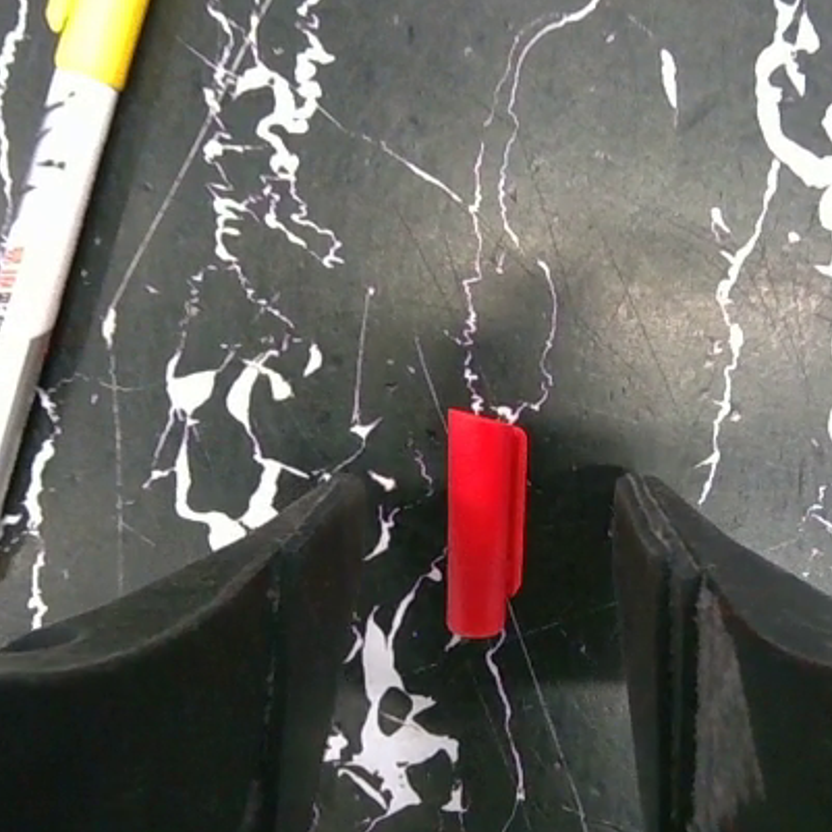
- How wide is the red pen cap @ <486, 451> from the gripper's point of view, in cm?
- 1.4 centimeters
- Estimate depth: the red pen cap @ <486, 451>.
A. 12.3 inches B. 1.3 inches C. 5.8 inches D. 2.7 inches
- C. 5.8 inches
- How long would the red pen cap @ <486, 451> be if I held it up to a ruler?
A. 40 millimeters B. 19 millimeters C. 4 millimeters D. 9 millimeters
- A. 40 millimeters
